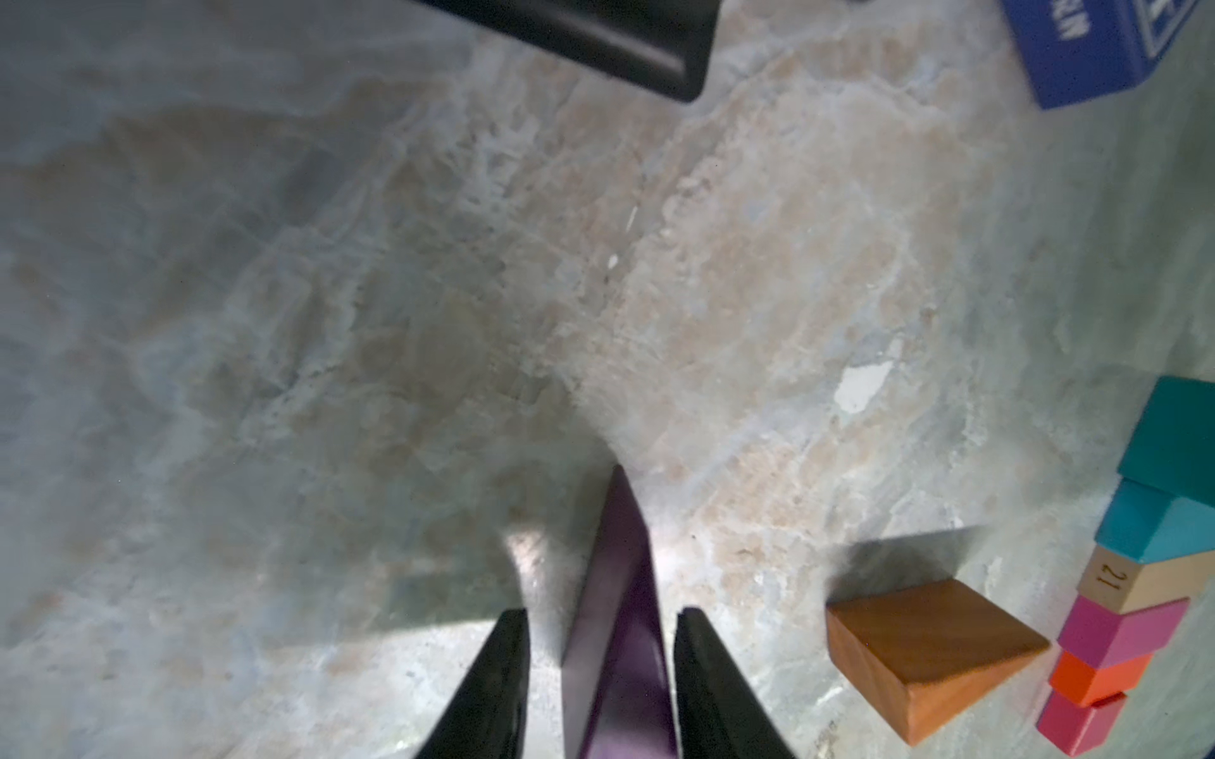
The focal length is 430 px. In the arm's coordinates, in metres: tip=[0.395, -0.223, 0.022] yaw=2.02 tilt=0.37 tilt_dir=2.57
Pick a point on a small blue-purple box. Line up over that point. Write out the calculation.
Small blue-purple box: pixel (1095, 45)
Spot straight below the gripper: (599, 627)
Gap right in the image ≈ 0.107 m
Gap up in the image ≈ 0.115 m
Image right, in the arm's axes = (cos(yaw), sin(yaw)) = (cos(2.02), sin(2.02)) = (-0.434, 0.901)
Image up, in the arm's axes = (-sin(yaw), cos(yaw)) = (-0.901, -0.434)
Move = gap right × image right + gap up × image up = 0.107 × (-0.434, 0.901) + 0.115 × (-0.901, -0.434) = (-0.150, 0.046) m
New position = tip + move = (0.395, -0.223) + (-0.150, 0.046) = (0.245, -0.177) m
Length of the move = √((-0.150)² + 0.046²) = 0.157 m
Already lined up (within 0.02 m)? 0.157 ≥ 0.02, so no
